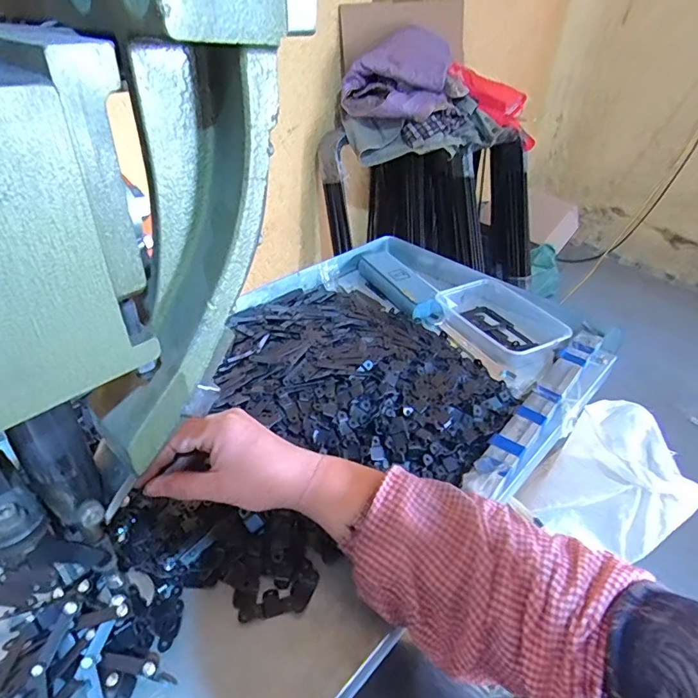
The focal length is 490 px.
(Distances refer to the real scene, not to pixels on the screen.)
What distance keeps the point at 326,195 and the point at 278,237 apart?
21.1 centimetres

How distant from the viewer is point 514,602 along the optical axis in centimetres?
32.4

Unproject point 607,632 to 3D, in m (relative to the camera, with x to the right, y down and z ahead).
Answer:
(0.160, 0.176, 0.302)

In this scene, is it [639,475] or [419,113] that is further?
[419,113]

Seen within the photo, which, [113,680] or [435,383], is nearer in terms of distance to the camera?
[113,680]

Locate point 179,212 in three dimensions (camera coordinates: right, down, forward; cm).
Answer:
(-8.4, -6.8, 24.2)

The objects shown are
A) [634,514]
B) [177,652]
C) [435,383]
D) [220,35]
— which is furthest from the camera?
[634,514]

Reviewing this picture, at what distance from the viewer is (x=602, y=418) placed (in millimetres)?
1148

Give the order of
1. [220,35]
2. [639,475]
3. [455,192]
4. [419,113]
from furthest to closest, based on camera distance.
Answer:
1. [455,192]
2. [419,113]
3. [639,475]
4. [220,35]

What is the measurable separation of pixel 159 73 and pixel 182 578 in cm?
34.7

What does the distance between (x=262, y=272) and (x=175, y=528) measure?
1.314 metres

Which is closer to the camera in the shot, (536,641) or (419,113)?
(536,641)

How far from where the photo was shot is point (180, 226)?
24.6cm

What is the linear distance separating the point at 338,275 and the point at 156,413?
1.737 feet

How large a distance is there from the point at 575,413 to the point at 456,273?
0.290 meters

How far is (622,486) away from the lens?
1.058 metres

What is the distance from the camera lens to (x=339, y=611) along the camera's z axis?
0.367 m

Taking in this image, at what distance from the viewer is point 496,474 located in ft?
1.480

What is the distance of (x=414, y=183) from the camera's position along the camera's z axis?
160.0cm

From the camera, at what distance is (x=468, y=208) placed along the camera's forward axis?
154.7 centimetres

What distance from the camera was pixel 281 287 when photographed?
0.695 meters

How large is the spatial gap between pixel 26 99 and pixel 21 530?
0.191 metres

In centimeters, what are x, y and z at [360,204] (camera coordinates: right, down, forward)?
(4.5, -54.9, 185.1)
